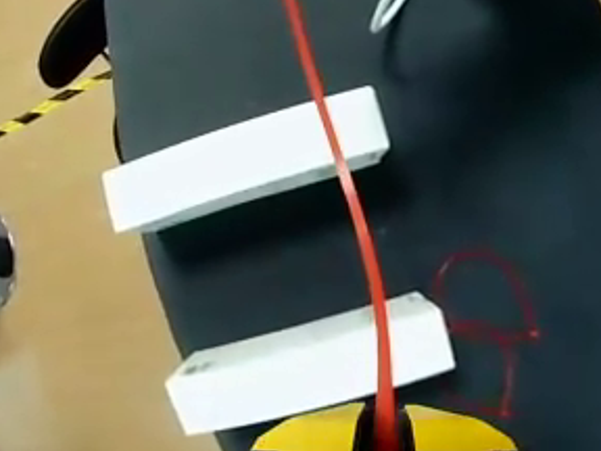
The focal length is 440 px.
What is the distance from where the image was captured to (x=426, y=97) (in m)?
0.497

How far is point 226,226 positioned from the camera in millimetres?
515

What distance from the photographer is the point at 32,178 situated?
4.458 feet

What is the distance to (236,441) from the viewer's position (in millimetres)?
515

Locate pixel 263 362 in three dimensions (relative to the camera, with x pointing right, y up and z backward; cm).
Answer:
(-3.7, -12.7, -40.0)

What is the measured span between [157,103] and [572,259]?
0.562 m

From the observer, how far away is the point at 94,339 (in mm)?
1337

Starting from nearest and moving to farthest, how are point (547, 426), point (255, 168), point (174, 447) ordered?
point (255, 168) → point (547, 426) → point (174, 447)

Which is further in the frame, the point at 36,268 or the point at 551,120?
the point at 36,268

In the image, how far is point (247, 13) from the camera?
515 millimetres

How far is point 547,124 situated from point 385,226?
0.249 metres

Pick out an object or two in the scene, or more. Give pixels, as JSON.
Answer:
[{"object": "thin red tape", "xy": [339, 172]}]

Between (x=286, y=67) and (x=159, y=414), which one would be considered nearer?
(x=286, y=67)

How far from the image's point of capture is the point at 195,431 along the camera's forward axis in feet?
1.325

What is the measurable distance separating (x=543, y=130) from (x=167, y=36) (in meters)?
0.499

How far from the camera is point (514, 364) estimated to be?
0.488m

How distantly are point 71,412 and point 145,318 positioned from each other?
52.1 cm

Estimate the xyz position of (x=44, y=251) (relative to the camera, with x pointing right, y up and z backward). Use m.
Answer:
(-0.900, -0.091, -1.355)
